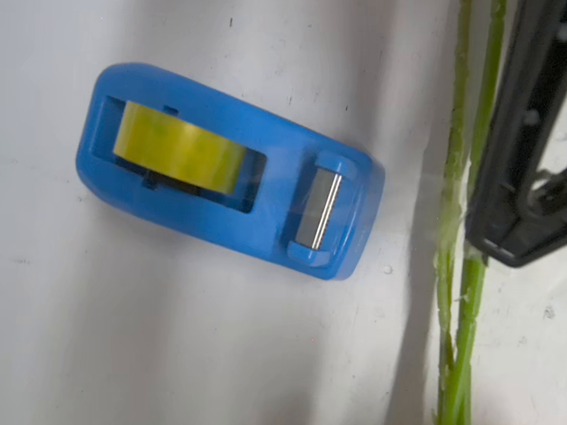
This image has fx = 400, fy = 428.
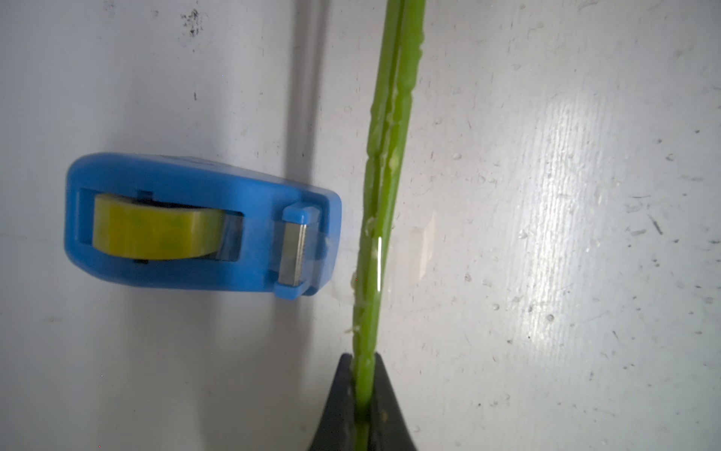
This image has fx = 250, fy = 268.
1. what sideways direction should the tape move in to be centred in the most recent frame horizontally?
right
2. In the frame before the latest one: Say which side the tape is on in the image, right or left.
left
